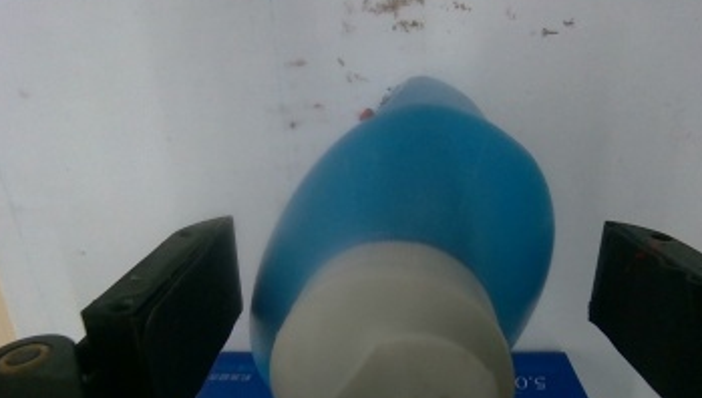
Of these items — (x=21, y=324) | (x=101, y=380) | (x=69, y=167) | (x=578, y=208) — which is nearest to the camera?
(x=101, y=380)

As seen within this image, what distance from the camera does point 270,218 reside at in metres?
0.257

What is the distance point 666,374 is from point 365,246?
59 mm

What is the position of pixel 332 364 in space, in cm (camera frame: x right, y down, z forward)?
(-0.2, 2.0, 5.2)

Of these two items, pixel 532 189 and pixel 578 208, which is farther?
pixel 578 208

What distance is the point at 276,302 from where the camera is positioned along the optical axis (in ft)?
0.277

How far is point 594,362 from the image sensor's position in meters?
0.256

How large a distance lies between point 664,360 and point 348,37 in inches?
7.74

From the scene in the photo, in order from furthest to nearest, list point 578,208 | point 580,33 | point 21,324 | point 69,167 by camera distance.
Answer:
1. point 21,324
2. point 69,167
3. point 578,208
4. point 580,33

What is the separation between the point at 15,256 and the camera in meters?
0.293

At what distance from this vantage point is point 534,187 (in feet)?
0.255

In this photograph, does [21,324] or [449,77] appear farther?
[21,324]

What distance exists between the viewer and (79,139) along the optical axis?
0.858ft

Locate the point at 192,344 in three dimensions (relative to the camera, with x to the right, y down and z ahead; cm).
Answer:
(-2.8, 2.6, 7.8)

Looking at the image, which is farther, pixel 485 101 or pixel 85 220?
pixel 85 220

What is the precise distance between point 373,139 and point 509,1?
175mm

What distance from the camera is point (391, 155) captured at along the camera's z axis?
0.252 ft

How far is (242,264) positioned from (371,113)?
0.393ft

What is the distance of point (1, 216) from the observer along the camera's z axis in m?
0.285

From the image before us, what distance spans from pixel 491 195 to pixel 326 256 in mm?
30

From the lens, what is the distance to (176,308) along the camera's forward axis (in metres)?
0.073

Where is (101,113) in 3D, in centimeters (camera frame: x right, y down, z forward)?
(-14.1, -4.8, 25.5)
